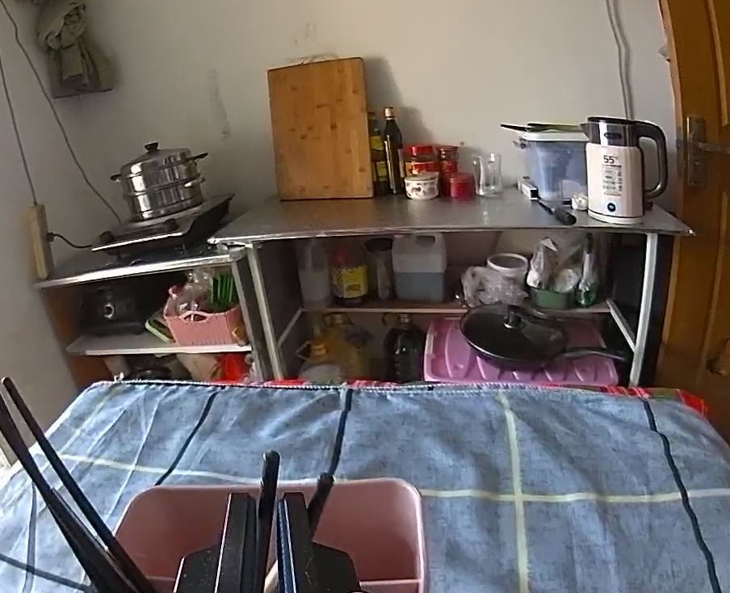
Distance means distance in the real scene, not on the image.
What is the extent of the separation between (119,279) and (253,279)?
517 millimetres

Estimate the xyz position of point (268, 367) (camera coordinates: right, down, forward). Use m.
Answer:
(-0.271, 0.198, 1.371)

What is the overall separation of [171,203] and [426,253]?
0.759 metres

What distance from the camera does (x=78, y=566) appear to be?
322 millimetres

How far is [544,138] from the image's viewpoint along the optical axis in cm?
121.2

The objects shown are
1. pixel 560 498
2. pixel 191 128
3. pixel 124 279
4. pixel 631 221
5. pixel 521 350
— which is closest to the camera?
pixel 560 498

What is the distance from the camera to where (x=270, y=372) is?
1.380m

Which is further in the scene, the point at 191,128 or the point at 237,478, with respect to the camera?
the point at 191,128

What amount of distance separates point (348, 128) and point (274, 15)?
45.7cm

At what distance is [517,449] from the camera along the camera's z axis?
42.9 cm

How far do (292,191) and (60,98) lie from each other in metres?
0.904

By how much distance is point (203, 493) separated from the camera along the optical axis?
23.0 cm

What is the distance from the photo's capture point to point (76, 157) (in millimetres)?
1501

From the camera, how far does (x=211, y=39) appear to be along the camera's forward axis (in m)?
1.457

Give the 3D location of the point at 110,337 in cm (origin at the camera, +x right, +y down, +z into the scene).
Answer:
(-82.2, 11.5, 146.3)

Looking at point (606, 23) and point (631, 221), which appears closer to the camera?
point (631, 221)

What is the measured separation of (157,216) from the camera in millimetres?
1346

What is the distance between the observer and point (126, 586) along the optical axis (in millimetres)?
183

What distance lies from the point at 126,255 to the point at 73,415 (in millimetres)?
860

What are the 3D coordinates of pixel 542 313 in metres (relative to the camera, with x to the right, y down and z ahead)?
(0.524, 0.032, 1.404)

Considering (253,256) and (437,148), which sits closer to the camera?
(253,256)

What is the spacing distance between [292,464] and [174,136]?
1478mm

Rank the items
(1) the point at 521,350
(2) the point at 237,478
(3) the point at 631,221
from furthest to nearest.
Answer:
(1) the point at 521,350, (3) the point at 631,221, (2) the point at 237,478
